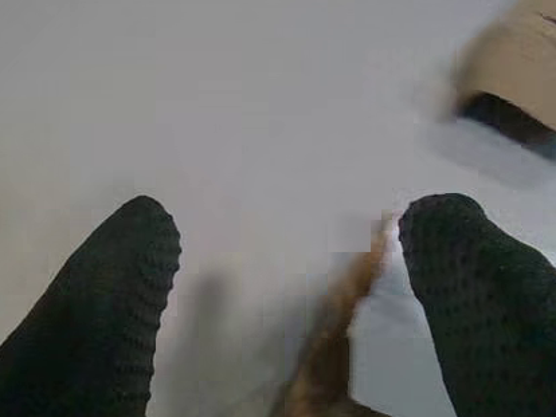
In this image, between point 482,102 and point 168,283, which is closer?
point 168,283

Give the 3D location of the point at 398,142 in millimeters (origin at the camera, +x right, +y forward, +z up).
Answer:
(48, 223, 27)

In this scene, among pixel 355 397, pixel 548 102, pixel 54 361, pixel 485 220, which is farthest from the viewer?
pixel 548 102

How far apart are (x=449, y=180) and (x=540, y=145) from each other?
4.7cm

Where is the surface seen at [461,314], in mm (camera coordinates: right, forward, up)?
(27, 81, -15)

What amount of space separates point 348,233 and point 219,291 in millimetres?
50

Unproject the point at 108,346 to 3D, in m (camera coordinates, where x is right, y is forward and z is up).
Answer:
(-0.020, 0.064, -0.016)

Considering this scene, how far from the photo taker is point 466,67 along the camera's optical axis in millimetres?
255

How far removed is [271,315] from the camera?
0.571ft

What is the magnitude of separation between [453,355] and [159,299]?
0.046 metres

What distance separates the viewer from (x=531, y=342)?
0.065m

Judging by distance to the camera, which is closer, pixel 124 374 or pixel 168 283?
pixel 124 374

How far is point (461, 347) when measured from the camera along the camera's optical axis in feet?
0.264

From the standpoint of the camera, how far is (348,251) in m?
0.189

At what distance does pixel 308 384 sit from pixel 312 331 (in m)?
0.019

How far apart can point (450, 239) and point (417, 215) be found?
13mm

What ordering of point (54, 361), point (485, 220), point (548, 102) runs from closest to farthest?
point (54, 361) < point (485, 220) < point (548, 102)

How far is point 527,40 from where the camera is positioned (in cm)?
26.0

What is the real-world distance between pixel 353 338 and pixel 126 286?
0.318ft

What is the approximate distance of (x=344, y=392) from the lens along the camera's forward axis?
0.499ft

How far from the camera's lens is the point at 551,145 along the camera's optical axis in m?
0.228

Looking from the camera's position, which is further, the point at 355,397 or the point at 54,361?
the point at 355,397

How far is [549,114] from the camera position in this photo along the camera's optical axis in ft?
0.710
